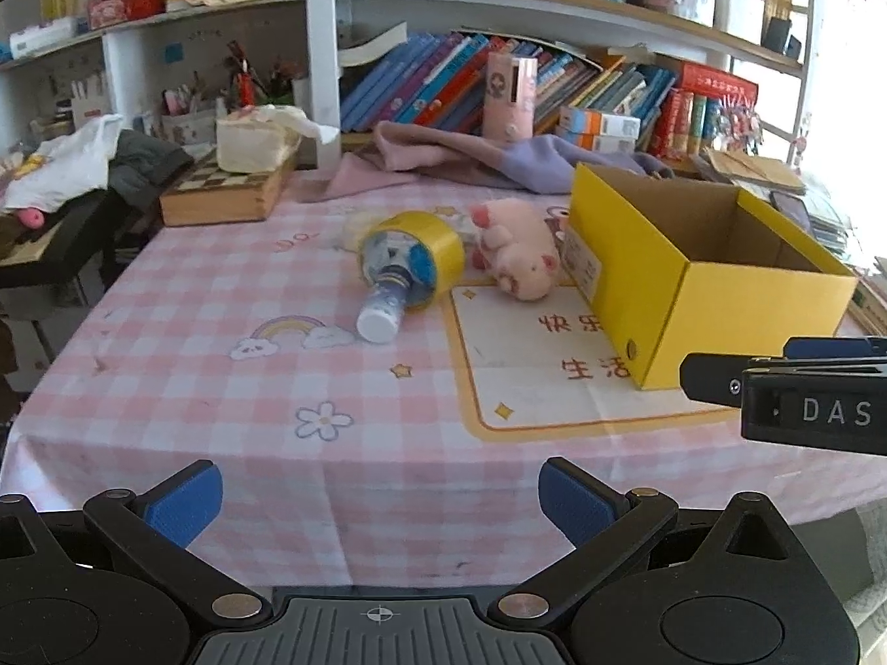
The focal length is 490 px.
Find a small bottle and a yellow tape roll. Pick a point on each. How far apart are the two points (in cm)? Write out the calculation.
Small bottle: at (381, 311), depth: about 38.2 cm
Yellow tape roll: at (440, 240), depth: about 39.6 cm
Offset across the image: about 7.7 cm
Depth offset = 39.6 - 38.2 = 1.4 cm
Straight-line distance = sqrt(offset across the image^2 + depth offset^2) = sqrt(7.7^2 + 1.4^2) = 7.8 cm
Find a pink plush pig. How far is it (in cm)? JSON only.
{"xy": [520, 254], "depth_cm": 42.7}
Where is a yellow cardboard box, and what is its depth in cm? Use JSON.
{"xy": [683, 267], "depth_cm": 28.6}
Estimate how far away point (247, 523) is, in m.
0.343
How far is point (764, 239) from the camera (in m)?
0.422
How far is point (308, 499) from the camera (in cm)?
32.5
